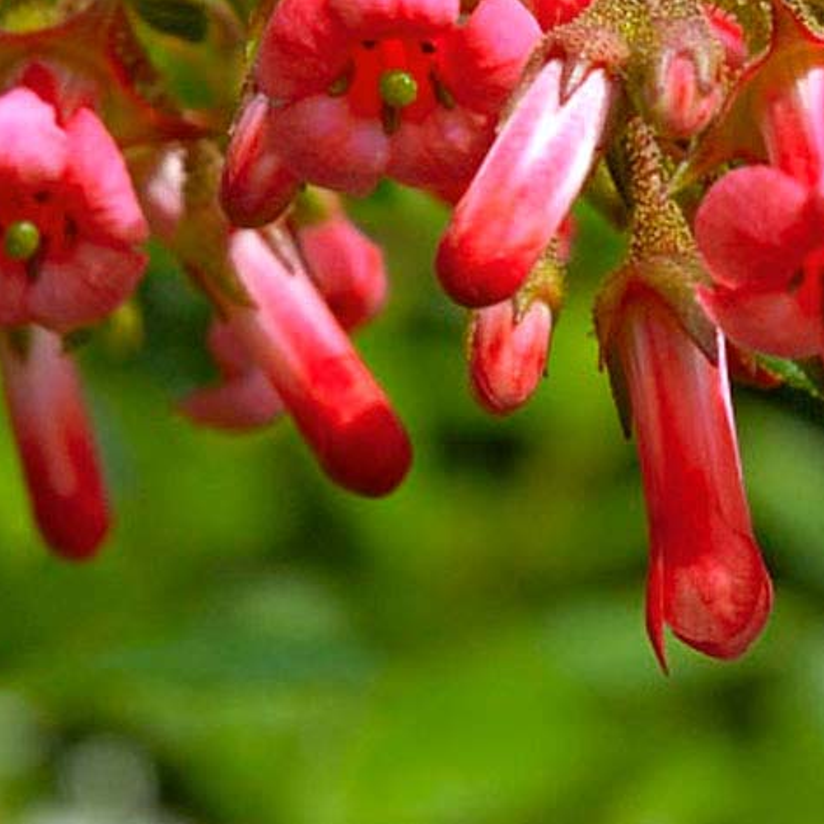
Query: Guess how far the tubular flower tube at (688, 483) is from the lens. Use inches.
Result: 6.3 in
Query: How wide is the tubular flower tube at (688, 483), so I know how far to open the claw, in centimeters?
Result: 0.4 cm
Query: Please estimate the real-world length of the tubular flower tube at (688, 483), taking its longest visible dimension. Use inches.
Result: 0.6 in
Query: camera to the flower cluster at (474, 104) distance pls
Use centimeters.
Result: 15.6 cm
